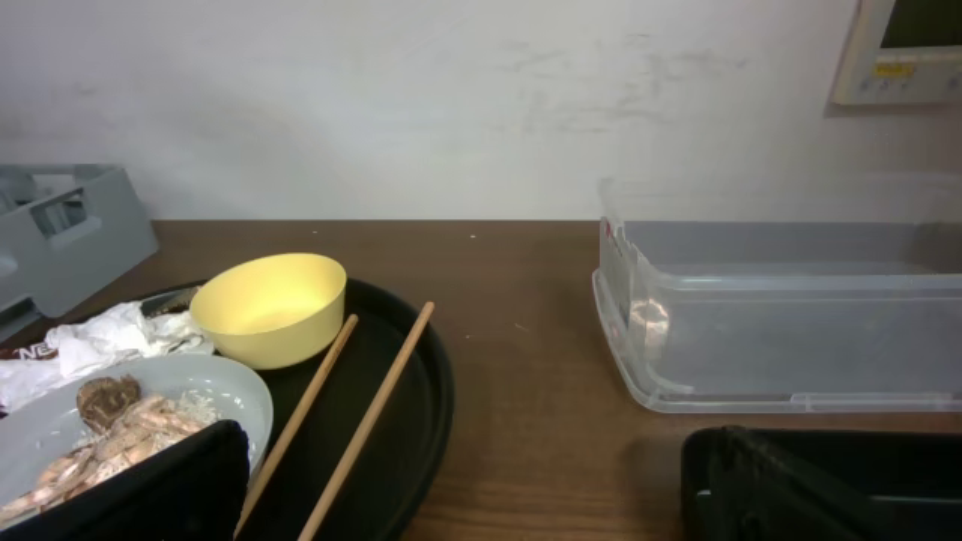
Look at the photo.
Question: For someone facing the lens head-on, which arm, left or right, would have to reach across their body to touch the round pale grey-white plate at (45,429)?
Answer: Left

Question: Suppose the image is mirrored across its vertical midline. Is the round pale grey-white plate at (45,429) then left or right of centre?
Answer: Right

